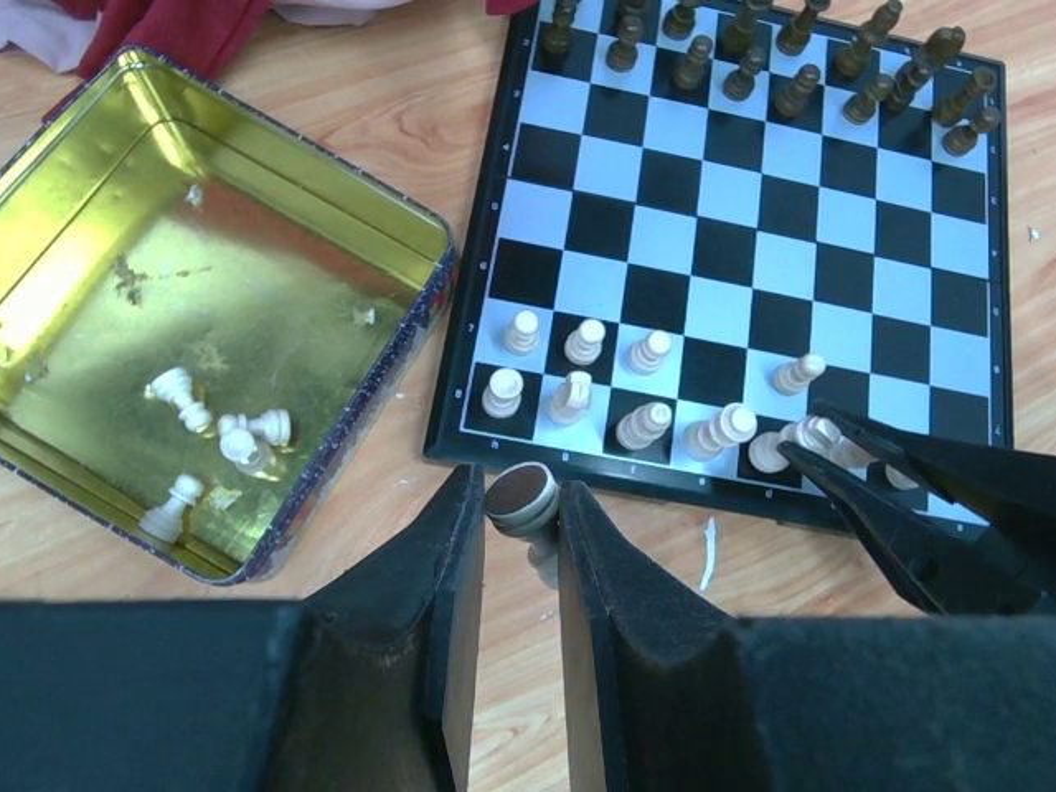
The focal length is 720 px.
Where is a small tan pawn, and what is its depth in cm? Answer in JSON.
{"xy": [962, 136], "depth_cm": 37.5}
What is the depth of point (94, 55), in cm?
32.5
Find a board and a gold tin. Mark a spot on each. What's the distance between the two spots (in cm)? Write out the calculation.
Board: at (777, 238), depth ≈ 35.7 cm
Gold tin: at (175, 240), depth ≈ 33.2 cm
Difference across the image ≈ 29.1 cm
Depth difference = 35.7 - 33.2 = 2.5 cm
Straight-line distance = √(difference across the image² + depth difference²) = √(29.1² + 2.5²) = 29.2 cm
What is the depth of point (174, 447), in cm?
31.0
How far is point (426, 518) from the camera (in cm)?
11.3
